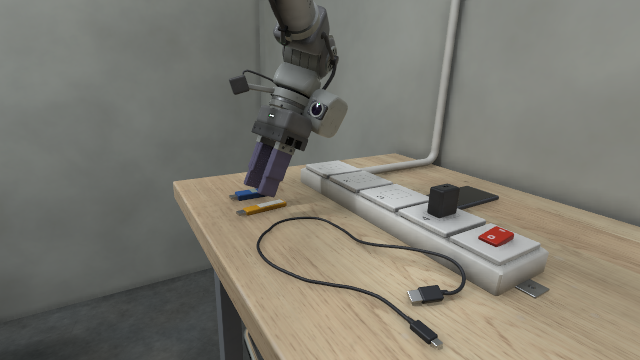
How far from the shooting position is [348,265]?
0.41m

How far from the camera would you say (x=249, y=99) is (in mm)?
1799

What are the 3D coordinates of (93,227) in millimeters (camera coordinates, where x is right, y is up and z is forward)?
(-1061, -222, 1578)

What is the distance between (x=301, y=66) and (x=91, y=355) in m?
1.49

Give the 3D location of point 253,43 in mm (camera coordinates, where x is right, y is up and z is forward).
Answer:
(-341, 700, 1729)

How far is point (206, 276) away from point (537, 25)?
5.958 feet

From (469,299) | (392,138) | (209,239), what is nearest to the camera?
(469,299)

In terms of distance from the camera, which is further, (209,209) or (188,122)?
(188,122)

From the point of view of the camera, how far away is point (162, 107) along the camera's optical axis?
1591 mm

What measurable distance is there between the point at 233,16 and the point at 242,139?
60.9 centimetres

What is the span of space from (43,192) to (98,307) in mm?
592

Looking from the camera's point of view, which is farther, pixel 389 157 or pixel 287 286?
pixel 389 157

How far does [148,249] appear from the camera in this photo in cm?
173.9

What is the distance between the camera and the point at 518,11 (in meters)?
0.66

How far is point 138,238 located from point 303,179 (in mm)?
1365

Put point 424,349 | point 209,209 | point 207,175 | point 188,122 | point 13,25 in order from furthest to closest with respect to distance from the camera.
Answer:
1. point 207,175
2. point 188,122
3. point 13,25
4. point 209,209
5. point 424,349

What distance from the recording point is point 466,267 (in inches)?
15.16

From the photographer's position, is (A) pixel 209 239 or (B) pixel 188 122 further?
(B) pixel 188 122

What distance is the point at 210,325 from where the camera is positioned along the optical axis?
151.7cm

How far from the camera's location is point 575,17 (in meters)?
0.59

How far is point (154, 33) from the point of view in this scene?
4.897 ft

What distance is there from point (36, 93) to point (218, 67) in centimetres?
73.8

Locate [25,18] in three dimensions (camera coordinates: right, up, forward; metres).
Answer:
(-1.106, 0.606, 1.265)
